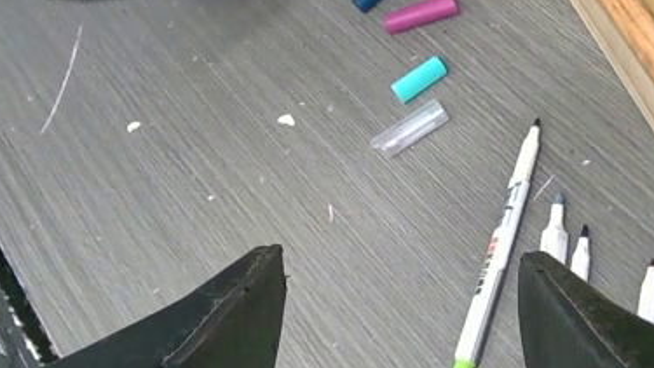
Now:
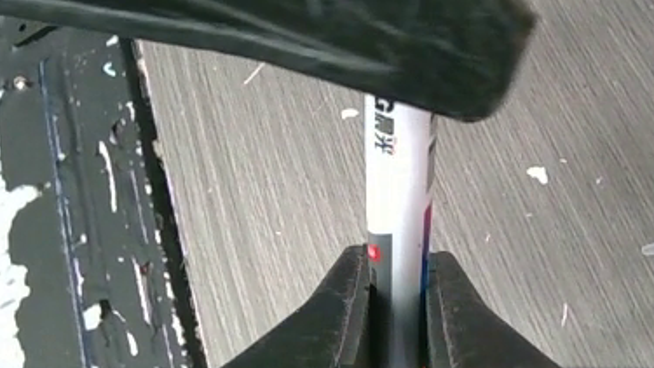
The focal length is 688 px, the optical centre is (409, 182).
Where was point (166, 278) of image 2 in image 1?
[11, 311]
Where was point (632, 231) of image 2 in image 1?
[362, 135]
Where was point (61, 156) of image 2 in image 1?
out of view
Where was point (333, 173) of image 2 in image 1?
[132, 175]
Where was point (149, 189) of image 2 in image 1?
out of view
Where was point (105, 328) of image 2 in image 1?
out of view
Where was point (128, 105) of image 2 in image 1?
out of view
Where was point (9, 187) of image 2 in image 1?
out of view
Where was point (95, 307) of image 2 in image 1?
out of view
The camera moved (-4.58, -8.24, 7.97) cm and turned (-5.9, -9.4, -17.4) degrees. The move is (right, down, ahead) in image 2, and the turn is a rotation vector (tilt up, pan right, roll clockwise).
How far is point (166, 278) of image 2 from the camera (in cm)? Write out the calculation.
Match in image 1: (11, 311)
Lens distortion: small
Corrected for the turn = (11, 311) rotated by (5.9, 9.4, 17.4) degrees = (142, 135)
Parallax in y = 135 - 278 = -143 px
Pixels from centre = 135 - 182 = -47 px
Depth = (focal length * move down - pixels from centre * move ahead) / parallax = (688 * (-8.24) - (-47) * 7.97) / (-143) = (-5669.12 - (-374.59)) / (-143) = -5294.53 / (-143) = 37.0 cm
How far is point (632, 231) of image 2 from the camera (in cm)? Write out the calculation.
Match in image 1: (362, 135)
Lens distortion: small
Corrected for the turn = (362, 135) rotated by (5.9, 9.4, 17.4) degrees = (501, 69)
Parallax in y = 69 - 231 = -162 px
Pixels from centre = 69 - 182 = -113 px
Depth = (focal length * move down - pixels from centre * move ahead) / parallax = (688 * (-8.24) - (-113) * 7.97) / (-162) = (-5669.12 - (-900.61)) / (-162) = -4768.51 / (-162) = 29.4 cm
